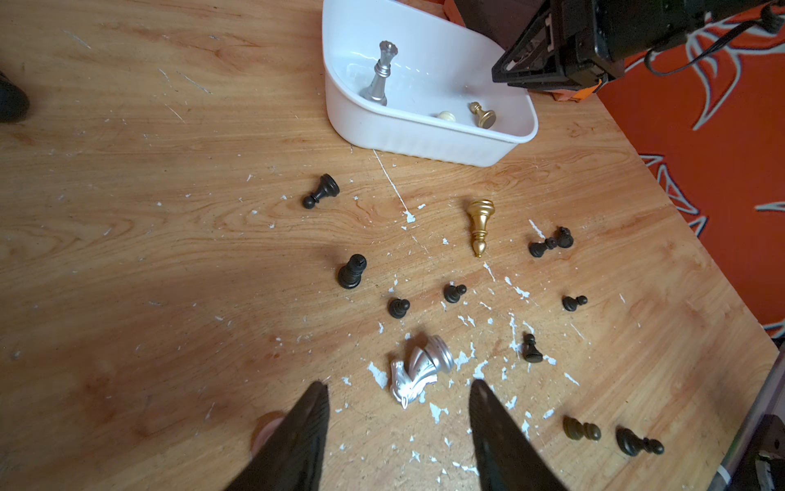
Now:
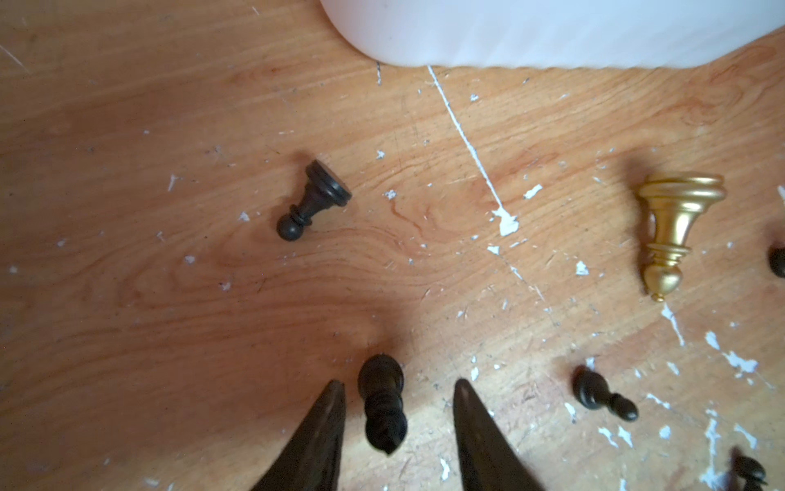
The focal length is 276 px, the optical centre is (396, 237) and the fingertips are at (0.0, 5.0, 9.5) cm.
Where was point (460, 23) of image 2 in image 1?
[386, 133]
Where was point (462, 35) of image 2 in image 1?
[388, 139]
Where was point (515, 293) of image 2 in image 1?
[414, 248]
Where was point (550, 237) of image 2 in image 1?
[430, 226]
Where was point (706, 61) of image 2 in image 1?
[489, 165]
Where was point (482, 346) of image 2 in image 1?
[399, 269]
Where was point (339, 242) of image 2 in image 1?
[330, 214]
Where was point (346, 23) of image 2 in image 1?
[339, 128]
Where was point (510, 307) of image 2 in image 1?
[412, 254]
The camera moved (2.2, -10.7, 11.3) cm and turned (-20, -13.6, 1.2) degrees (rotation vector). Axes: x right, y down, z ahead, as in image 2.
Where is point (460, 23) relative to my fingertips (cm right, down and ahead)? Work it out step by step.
In image 1: (386, 133)
Lens distortion: small, but non-square pixels can throw off triangulation
Estimated depth ≈ 10.1 cm
Right of the camera ≈ 2.3 cm
Down from the camera ≈ -7.4 cm
Offset = (right, down, depth) − fingertips = (2.3, -7.4, 10.1) − (0.0, 5.0, 9.5) = (2.3, -12.4, 0.6) cm
Would closing now pinch that exact spot? no
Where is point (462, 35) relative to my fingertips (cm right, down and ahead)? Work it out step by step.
In image 1: (388, 139)
Lens distortion: small, but non-square pixels can throw off triangulation
Estimated depth ≈ 10.8 cm
Right of the camera ≈ 2.6 cm
Down from the camera ≈ -7.4 cm
Offset = (right, down, depth) − fingertips = (2.6, -7.4, 10.8) − (0.0, 5.0, 9.5) = (2.6, -12.4, 1.3) cm
Would closing now pinch that exact spot? no
